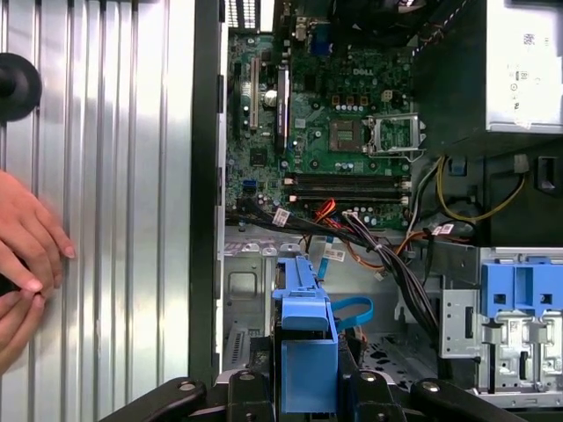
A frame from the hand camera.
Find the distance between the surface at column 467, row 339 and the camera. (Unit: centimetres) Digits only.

30.5

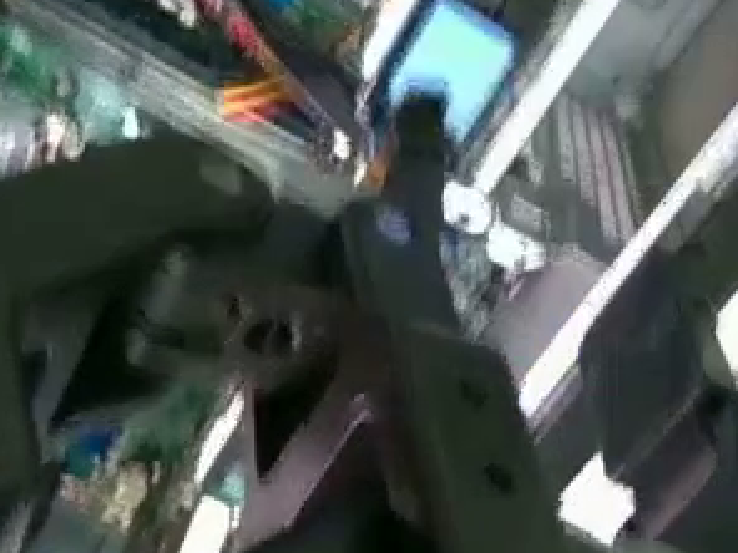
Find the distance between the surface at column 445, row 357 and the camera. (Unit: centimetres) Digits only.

9.0

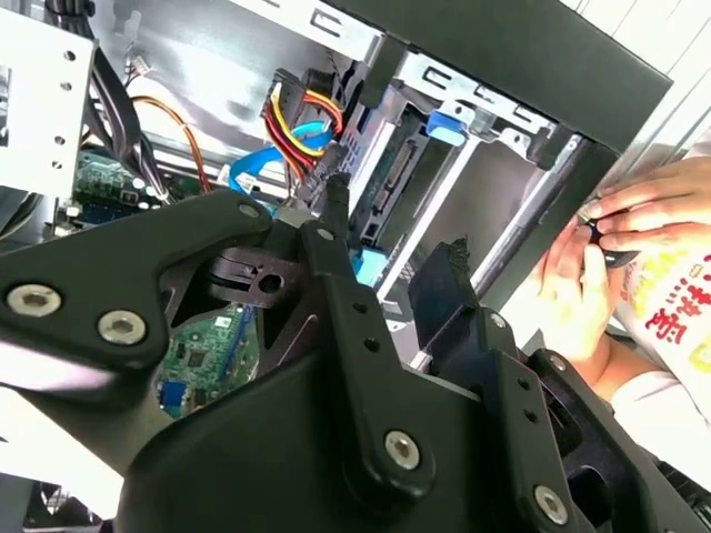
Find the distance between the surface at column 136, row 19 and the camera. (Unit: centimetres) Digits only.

22.4

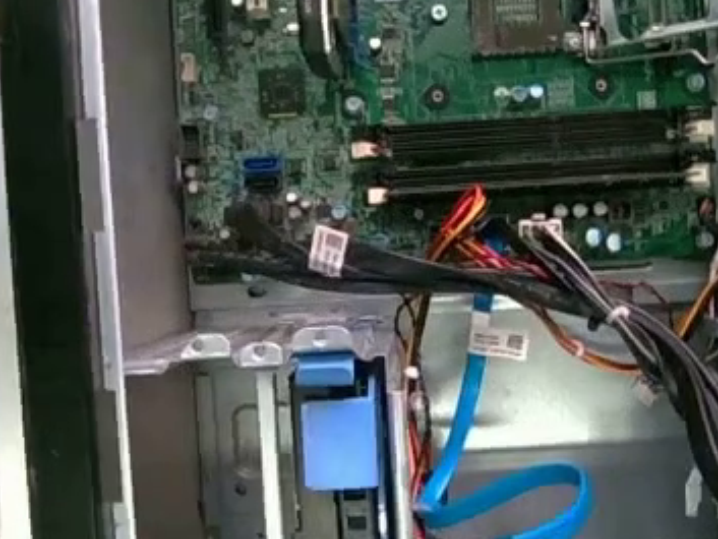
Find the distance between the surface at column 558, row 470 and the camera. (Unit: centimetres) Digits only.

26.3

